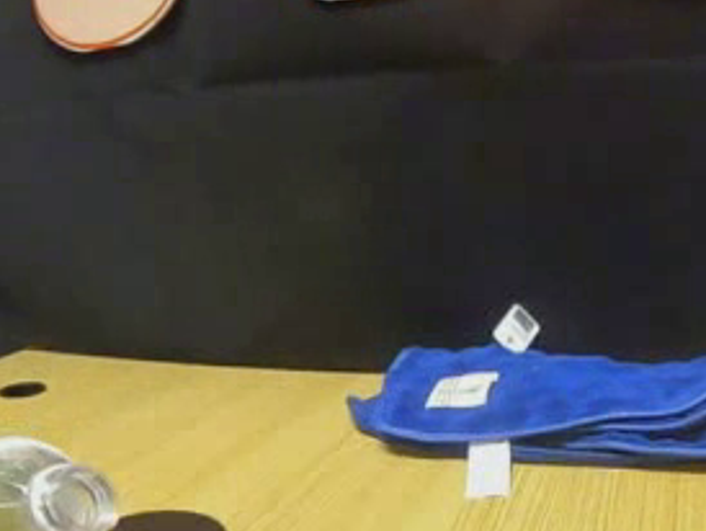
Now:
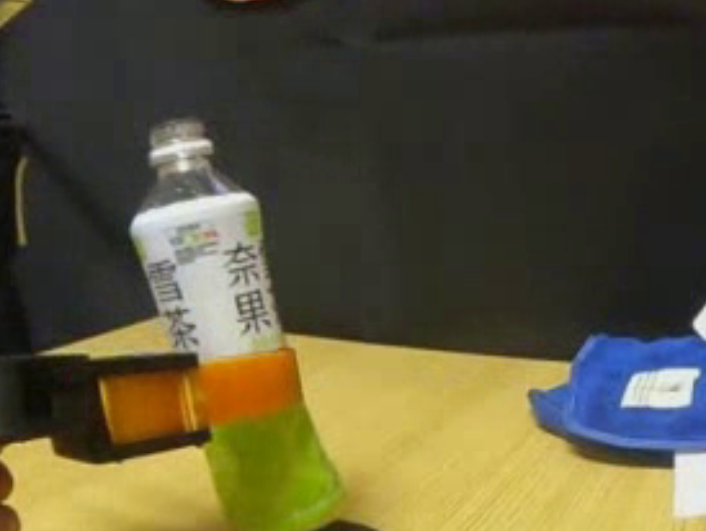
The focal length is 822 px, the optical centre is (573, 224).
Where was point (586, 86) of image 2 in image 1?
[385, 123]
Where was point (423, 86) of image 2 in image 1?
[245, 128]
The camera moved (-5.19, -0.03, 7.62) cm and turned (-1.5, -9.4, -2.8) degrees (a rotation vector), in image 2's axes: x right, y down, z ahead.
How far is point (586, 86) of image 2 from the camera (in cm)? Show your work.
Same point in image 1: (385, 123)
Lens distortion: too large to triangulate
Depth ≈ 63.7 cm
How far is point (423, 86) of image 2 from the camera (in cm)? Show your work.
Same point in image 1: (245, 128)
Lens distortion: too large to triangulate
Depth ≈ 69.0 cm
